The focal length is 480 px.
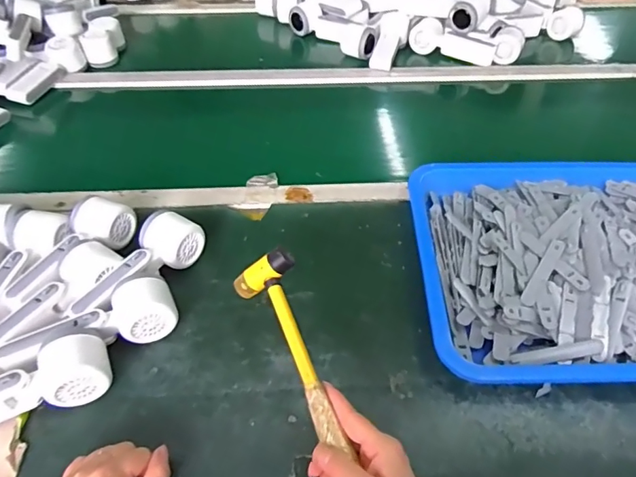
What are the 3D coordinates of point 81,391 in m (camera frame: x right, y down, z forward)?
(-0.220, 0.143, 0.450)

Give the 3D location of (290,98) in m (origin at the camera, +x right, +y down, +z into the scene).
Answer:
(-0.074, -0.379, 1.345)

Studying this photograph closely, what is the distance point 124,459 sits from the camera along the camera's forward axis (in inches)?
15.43

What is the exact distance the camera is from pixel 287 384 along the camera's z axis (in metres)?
0.480

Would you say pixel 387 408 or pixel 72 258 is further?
pixel 72 258

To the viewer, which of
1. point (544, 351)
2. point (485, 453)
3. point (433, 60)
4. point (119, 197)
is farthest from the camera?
point (433, 60)

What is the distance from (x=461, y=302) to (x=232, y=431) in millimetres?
270

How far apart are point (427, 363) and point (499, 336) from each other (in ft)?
0.254

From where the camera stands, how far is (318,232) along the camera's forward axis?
630 millimetres

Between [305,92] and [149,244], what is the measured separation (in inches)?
36.01

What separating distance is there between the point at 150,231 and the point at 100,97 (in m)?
0.565

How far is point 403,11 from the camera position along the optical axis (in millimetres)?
1017

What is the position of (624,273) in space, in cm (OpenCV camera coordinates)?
(32.6, 3.8, 50.8)

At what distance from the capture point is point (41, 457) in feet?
1.417

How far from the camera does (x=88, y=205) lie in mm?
574

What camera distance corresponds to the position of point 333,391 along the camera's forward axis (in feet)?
1.345

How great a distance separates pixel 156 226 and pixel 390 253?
0.920ft

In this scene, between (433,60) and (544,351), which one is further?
(433,60)

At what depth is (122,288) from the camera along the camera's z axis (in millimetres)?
506

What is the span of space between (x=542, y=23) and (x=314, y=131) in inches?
25.42

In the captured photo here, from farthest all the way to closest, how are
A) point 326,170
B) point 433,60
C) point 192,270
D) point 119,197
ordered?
point 326,170 > point 433,60 > point 119,197 > point 192,270

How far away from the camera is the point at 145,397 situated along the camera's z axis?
0.475m

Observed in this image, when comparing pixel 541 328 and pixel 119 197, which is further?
pixel 119 197
